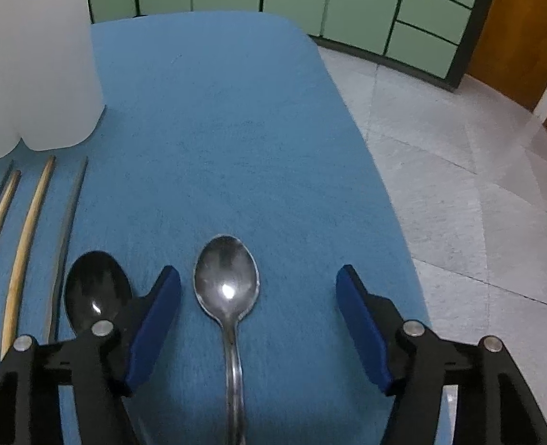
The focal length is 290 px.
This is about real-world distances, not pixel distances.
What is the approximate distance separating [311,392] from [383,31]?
1.62 m

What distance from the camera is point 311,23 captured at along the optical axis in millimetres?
1310

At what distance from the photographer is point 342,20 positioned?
1.24m

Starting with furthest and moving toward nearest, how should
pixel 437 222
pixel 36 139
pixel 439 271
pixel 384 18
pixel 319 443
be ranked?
pixel 384 18
pixel 437 222
pixel 439 271
pixel 36 139
pixel 319 443

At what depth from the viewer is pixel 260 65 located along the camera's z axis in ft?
0.76

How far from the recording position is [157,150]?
16.2cm

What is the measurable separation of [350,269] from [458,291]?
76.6 centimetres

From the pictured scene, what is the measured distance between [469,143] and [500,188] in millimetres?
255

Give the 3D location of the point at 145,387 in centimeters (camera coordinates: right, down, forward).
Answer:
(-4.8, 6.6, 9.4)

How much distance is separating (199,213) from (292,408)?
99 mm

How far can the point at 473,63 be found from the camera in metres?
1.51

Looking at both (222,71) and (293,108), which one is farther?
(222,71)

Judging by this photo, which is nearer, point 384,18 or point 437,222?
point 437,222

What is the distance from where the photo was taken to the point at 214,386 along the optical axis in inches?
3.91

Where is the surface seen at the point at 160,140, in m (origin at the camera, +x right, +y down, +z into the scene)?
(-0.070, -0.050, 0.167)

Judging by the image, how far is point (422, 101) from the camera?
1.20 m

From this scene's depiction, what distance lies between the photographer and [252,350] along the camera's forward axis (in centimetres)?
11.0
